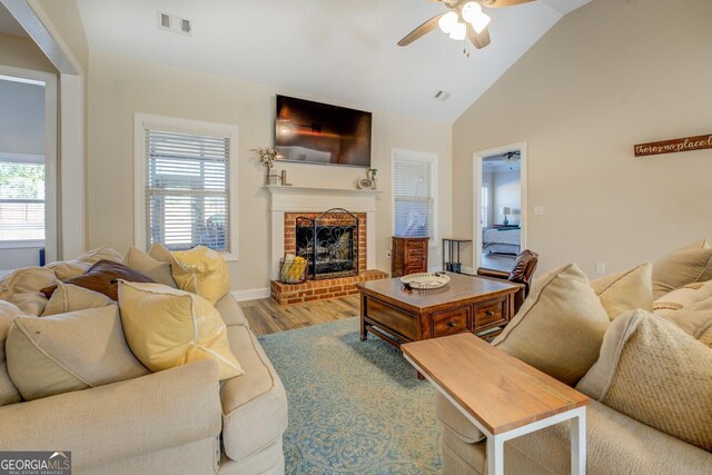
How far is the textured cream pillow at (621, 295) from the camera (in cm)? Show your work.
Edge pixels: (591, 286), (652, 266)
True size ~ 21.1 cm
Apparent size = sqrt((652 - 591)**2 + (286 - 266)**2) = 64 px
Focal length ~ 320 px
Distance from the camera = focal length * true size / apparent size = 320 * 21.1 / 64 = 105.5 cm
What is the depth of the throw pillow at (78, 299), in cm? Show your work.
Edge pixels: (41, 315), (115, 302)
True size ~ 27.2 cm
Apparent size = sqrt((115 - 41)**2 + (315 - 302)**2) = 75 px
Distance from the camera = focal length * true size / apparent size = 320 * 27.2 / 75 = 116.1 cm
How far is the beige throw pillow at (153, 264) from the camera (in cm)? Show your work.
Edge pixels: (124, 259), (177, 286)
True size ~ 37.3 cm
Apparent size = sqrt((177 - 124)**2 + (286 - 259)**2) = 59 px
Distance from the camera = focal length * true size / apparent size = 320 * 37.3 / 59 = 202.3 cm
